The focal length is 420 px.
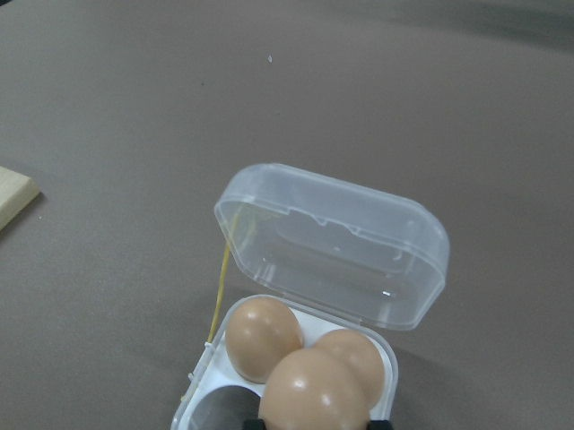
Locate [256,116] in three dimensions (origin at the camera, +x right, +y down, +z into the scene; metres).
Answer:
(-0.030, -0.100, 0.415)

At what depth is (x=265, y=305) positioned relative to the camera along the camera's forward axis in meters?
0.225

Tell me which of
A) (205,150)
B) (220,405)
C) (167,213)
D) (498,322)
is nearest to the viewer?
(220,405)

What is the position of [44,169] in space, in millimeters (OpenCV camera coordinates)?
(-216, -42, 370)

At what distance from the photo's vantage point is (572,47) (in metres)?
0.495

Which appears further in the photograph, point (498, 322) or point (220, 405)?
point (498, 322)

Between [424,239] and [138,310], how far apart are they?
0.208m

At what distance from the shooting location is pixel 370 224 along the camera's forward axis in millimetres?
160

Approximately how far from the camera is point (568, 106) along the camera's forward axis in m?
0.425

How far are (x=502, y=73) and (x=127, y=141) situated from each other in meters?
0.405

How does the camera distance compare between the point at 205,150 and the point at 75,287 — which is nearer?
the point at 75,287

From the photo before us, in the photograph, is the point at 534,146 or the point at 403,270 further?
the point at 534,146

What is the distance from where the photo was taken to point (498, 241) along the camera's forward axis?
1.053 feet

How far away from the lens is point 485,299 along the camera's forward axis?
0.952 feet

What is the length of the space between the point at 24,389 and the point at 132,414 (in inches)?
2.79

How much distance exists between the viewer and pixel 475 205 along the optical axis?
1.126ft

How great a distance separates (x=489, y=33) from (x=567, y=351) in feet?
1.333

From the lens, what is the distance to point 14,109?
0.424m

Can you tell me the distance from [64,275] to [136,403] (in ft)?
0.374

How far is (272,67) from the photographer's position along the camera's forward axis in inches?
18.46

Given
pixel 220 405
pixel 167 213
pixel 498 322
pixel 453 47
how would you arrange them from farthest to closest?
pixel 453 47
pixel 167 213
pixel 498 322
pixel 220 405

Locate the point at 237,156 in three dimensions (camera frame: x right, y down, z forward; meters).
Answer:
(-0.046, -0.056, 0.380)

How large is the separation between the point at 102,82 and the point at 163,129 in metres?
0.113
